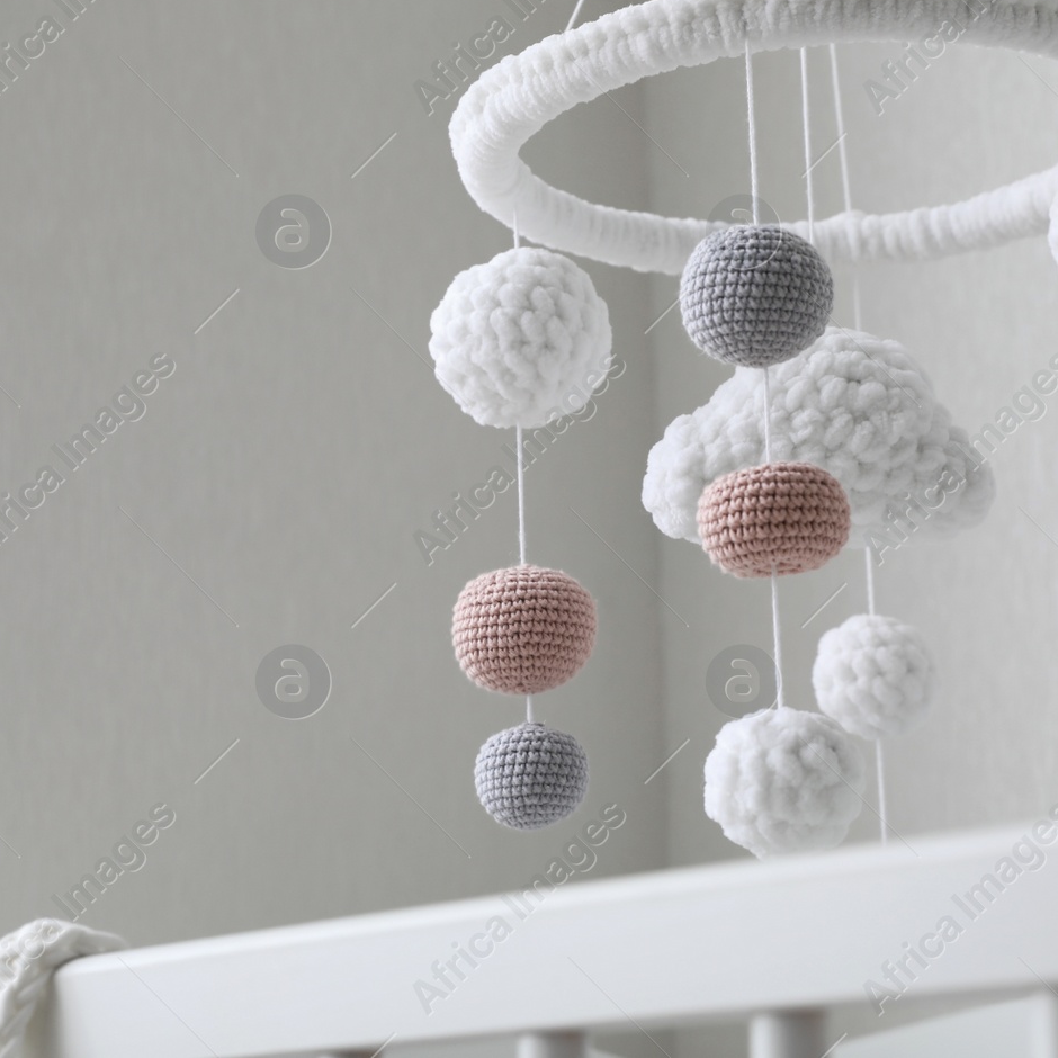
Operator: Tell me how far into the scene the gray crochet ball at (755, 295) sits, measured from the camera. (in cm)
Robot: Around 72.9 cm
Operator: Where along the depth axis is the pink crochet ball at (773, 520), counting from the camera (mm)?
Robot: Around 730 mm
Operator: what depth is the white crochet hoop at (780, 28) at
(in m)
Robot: Around 0.742 m
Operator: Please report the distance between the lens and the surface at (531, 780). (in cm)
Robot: Around 80.4 cm
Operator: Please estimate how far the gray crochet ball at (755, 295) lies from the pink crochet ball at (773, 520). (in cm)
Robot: Around 6.3 cm
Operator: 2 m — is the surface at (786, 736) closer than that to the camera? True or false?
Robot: True
